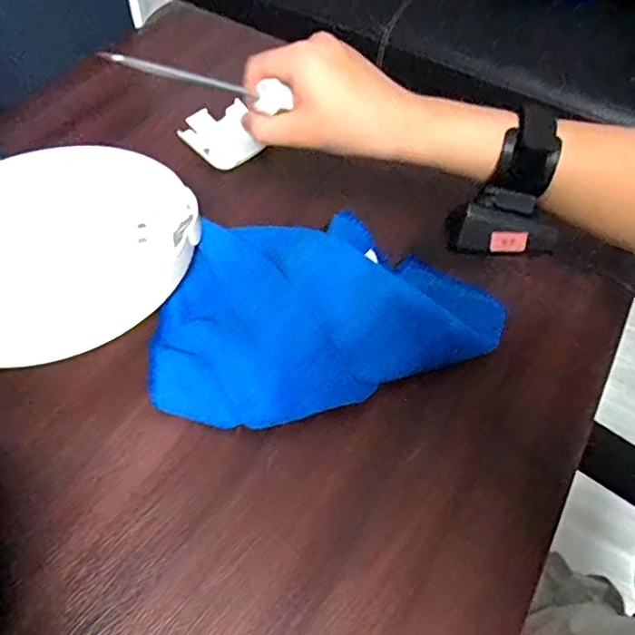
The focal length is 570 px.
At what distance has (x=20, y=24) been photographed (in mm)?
628

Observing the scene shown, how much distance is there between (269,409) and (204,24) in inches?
20.11

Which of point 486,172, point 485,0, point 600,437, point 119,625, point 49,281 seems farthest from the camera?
point 485,0

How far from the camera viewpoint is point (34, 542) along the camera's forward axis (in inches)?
13.34

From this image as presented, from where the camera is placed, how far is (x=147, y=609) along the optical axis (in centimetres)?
32.0

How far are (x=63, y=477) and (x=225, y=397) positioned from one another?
11.4 cm

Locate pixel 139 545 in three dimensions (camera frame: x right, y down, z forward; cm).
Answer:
(-10.7, 13.7, 34.1)

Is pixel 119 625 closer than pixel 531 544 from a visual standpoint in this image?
Yes

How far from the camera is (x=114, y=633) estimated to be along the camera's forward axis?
1.023 ft

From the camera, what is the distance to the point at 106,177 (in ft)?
1.479

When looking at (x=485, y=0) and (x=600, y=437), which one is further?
(x=485, y=0)

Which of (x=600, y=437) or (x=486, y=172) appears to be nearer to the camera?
(x=486, y=172)

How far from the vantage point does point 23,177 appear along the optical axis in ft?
1.502

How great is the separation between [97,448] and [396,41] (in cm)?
141.7

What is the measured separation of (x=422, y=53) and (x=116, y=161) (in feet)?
4.094

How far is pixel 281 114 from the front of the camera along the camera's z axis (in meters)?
0.375

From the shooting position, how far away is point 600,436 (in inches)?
20.56

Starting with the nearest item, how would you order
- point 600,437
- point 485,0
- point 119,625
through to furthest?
point 119,625 → point 600,437 → point 485,0

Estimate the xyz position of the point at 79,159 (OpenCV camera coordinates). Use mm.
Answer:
(-195, -129, 463)

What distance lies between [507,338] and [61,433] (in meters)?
0.330

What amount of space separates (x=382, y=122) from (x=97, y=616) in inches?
13.24

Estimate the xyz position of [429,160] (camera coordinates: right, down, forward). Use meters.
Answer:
(0.072, -0.101, 0.363)

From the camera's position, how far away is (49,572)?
1.077ft
